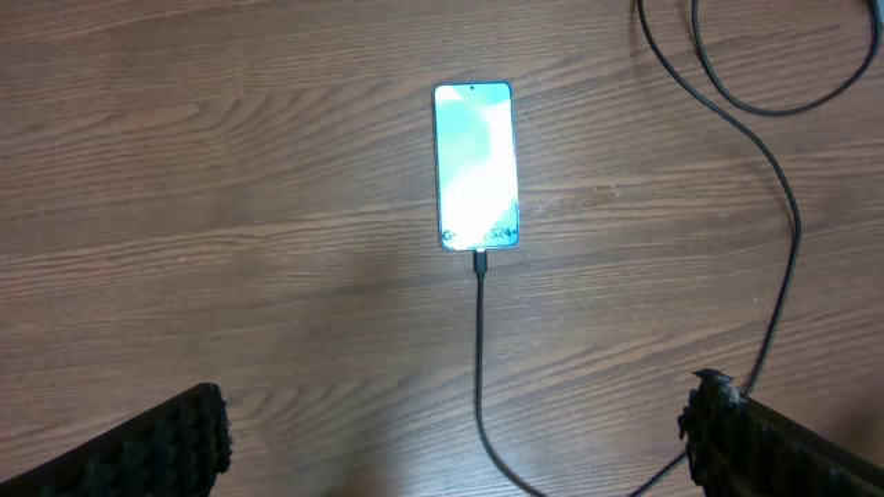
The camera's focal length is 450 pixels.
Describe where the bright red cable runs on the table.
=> The cable is black, not red, and it runs from the bottom of the phone and loops over the right side of the table.
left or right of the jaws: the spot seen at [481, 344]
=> Pretty sure it's right.
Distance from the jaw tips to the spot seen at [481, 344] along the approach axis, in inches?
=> Looks like 11 inches.
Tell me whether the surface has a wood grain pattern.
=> Yes, it does.
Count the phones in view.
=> There is one phone in view.
